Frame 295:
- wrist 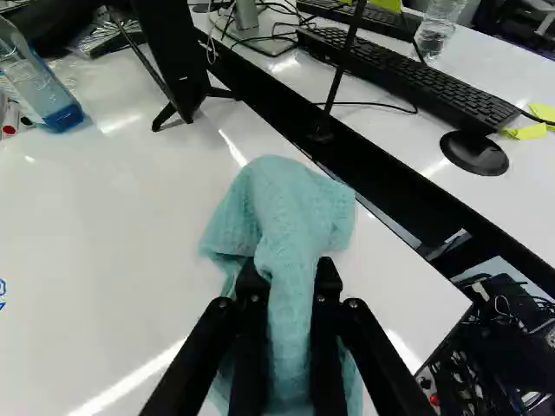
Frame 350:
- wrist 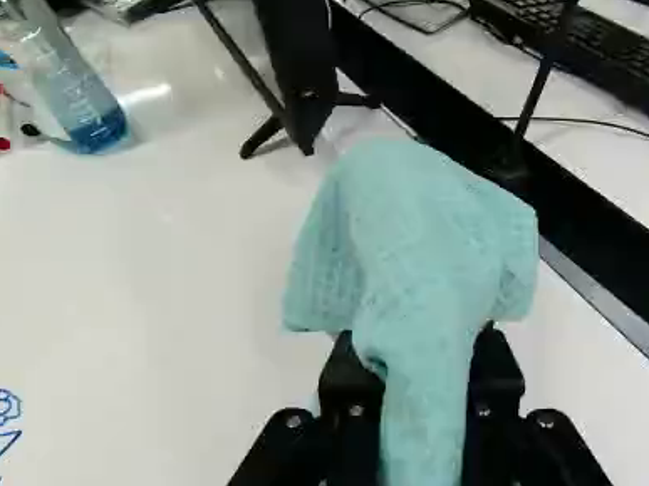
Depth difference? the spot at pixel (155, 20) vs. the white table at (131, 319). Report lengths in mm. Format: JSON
{"value_mm": 317}
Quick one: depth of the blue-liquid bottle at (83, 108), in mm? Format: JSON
{"value_mm": 433}
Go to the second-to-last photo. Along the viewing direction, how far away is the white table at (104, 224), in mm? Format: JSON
{"value_mm": 232}
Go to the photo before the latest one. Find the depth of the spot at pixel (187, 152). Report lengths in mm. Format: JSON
{"value_mm": 295}
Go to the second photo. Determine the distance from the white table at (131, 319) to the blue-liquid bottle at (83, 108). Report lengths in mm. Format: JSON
{"value_mm": 226}
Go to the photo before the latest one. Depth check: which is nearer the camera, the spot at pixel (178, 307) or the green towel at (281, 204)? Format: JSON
{"value": "green towel at (281, 204)"}
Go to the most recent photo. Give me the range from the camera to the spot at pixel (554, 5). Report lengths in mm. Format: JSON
{"value_mm": 475}
